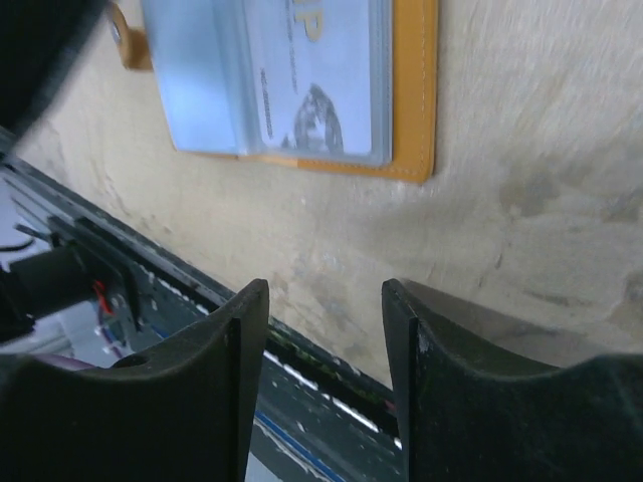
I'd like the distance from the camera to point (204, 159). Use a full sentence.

Seen from the camera, point (204, 159) lies at a depth of 215 mm.

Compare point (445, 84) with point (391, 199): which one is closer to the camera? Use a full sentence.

Between point (391, 199) and point (445, 84), the nearer to the camera turns out to be point (445, 84).

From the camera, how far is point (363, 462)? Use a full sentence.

The camera is separated from point (363, 462) by 210 mm.

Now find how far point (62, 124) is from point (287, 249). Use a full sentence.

Between point (287, 249) and point (62, 124), the distance is 287 mm.

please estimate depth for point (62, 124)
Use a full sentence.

The z-distance from the camera to point (62, 124) is 346 mm.

